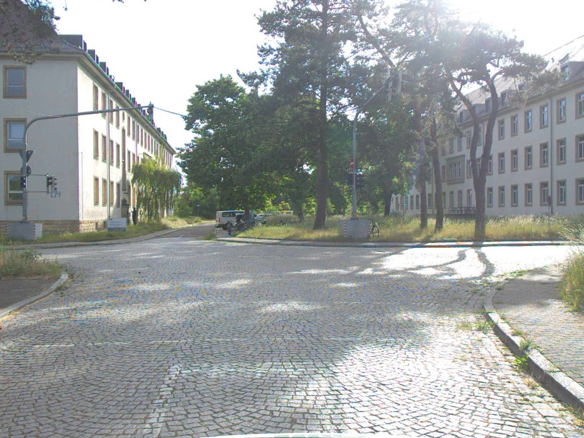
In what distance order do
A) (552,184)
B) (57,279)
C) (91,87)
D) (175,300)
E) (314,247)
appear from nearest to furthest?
(175,300) < (57,279) < (314,247) < (91,87) < (552,184)

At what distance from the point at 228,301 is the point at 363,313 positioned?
2476 millimetres

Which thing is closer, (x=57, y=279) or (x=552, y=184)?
(x=57, y=279)

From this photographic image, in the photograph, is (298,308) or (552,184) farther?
(552,184)

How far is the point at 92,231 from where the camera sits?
142 feet

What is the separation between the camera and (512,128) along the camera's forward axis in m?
62.4

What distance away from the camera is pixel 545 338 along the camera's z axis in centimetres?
695

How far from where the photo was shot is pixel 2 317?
9.14 m

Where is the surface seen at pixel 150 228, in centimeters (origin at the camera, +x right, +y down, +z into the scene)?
(-1198, 74, 4980)

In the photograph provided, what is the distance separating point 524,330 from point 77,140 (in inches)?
1514

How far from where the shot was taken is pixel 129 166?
6103cm

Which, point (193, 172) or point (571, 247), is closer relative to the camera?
point (571, 247)

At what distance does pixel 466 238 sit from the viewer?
30008mm

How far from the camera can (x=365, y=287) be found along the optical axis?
12.3m

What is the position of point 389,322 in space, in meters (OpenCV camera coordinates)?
(1.39, 1.40, 8.45)

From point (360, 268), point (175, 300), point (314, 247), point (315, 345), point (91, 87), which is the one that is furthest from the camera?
point (91, 87)

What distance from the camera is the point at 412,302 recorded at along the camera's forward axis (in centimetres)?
1039

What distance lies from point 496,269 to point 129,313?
11.5 m

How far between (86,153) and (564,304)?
39077mm

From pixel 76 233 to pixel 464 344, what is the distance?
3728 centimetres

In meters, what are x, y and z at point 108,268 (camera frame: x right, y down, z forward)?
(-5.23, 1.34, 16.81)

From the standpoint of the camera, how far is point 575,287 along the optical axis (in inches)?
389

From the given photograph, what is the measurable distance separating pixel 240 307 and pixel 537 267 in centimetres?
1000
